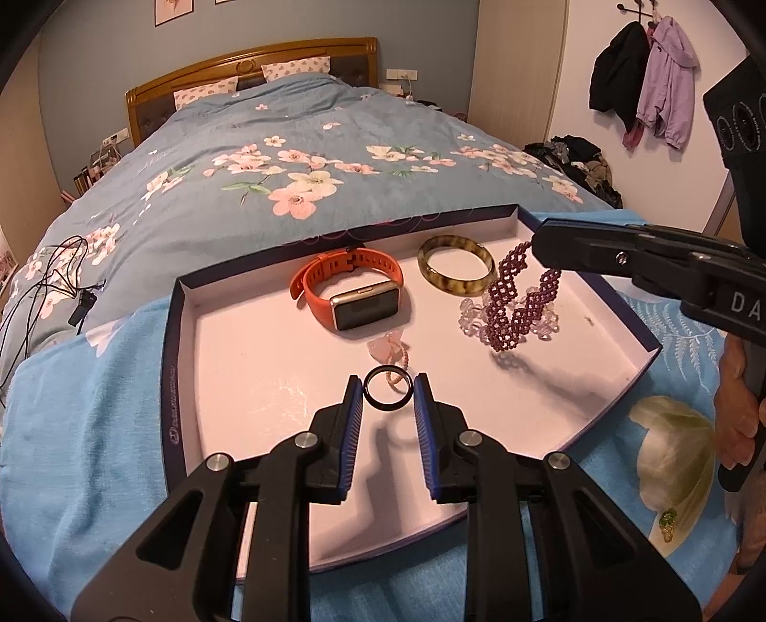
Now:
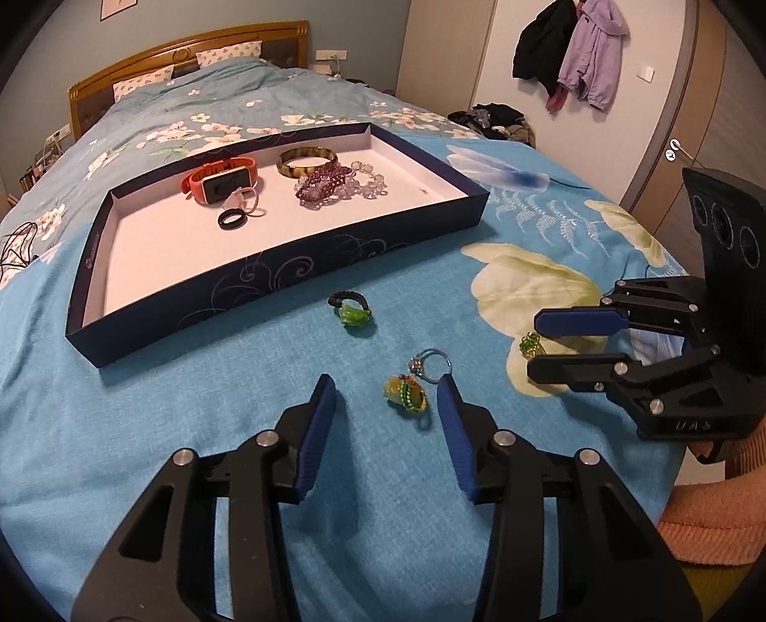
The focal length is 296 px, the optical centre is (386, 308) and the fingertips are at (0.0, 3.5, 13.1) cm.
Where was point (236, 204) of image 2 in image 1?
[391, 353]
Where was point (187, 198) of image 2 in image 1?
[300, 307]
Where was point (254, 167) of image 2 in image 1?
[401, 280]
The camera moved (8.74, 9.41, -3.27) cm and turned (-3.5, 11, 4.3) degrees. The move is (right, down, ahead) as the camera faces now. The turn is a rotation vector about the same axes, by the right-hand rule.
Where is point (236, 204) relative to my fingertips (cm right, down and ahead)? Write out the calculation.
In image 1: (391, 353)
Lens distortion: too large to triangulate
Depth: about 20.0 cm
Right of the camera: about -11.8 cm
Down from the camera: about -8.2 cm
Offset = (right, down, depth) - fingertips = (-11.8, -8.2, 20.0) - (0.0, 3.5, 13.1) = (-11.8, -11.7, 6.9) cm
Between the fingers? no
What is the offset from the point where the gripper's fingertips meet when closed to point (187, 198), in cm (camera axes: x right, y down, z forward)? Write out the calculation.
In image 1: (300, 307)
Lens distortion: too large to triangulate
Depth: about 21.1 cm
Right of the camera: about -18.1 cm
Down from the camera: about -10.0 cm
Offset = (right, down, depth) - fingertips = (-18.1, -10.0, 21.1) - (0.0, 3.5, 13.1) = (-18.1, -13.5, 8.0) cm
Between the fingers? no
